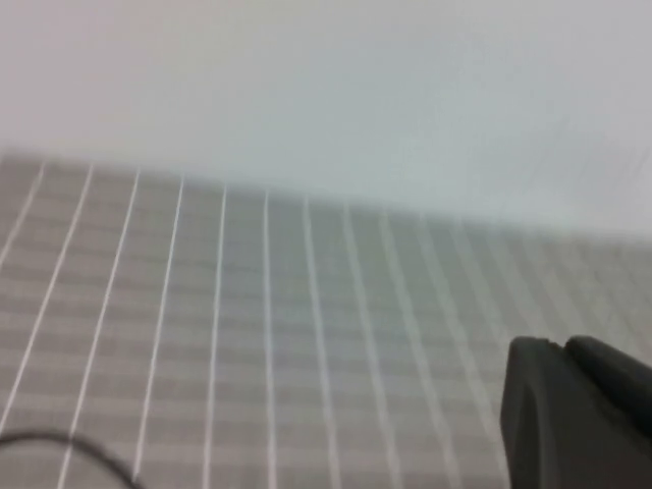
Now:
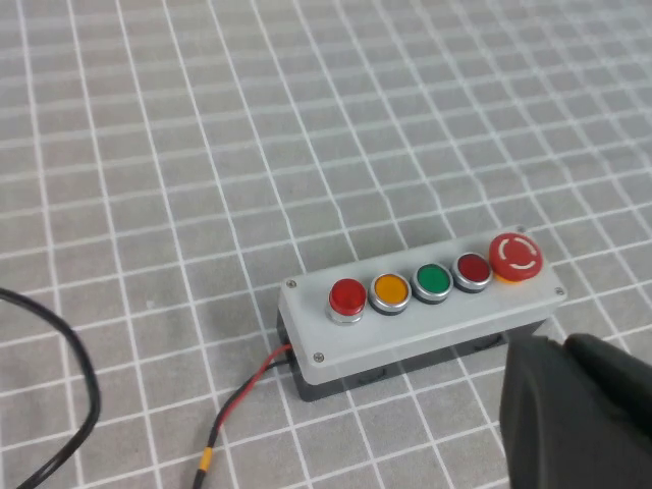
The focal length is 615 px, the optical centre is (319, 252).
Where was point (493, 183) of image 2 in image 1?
hidden
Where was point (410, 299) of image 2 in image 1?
out of view
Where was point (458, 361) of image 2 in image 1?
out of view
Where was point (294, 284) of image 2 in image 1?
out of view
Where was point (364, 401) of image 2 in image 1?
out of view
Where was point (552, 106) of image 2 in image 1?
out of view
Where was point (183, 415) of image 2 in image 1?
out of view
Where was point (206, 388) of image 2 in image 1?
out of view
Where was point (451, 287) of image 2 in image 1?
out of view
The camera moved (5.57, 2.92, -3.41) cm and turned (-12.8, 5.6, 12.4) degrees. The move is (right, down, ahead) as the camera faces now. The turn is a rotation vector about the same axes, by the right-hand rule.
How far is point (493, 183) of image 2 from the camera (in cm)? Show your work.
Match in image 1: hidden, so can't triangulate
Depth: about 61.5 cm
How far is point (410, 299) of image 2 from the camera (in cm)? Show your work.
Match in image 1: out of view, so can't triangulate
Depth: about 43.5 cm
